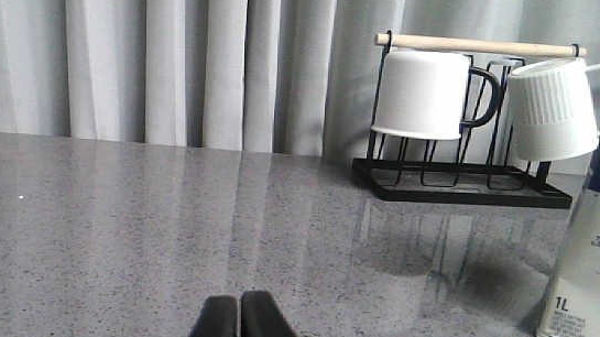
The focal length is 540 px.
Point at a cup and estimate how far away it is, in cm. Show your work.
Pixel: (422, 83)
Edge pixels: (379, 90), (498, 101)
Span in pixels = sqrt((498 - 379)**2 + (101 - 90)**2) = 120 px
True span ~ 13.0 cm
Depth = focal length * true span / span in pixels = 540 * 13.0 / 120 = 58.5 cm
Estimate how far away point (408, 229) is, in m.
0.535
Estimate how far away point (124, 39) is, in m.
0.770
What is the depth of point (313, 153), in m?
0.813
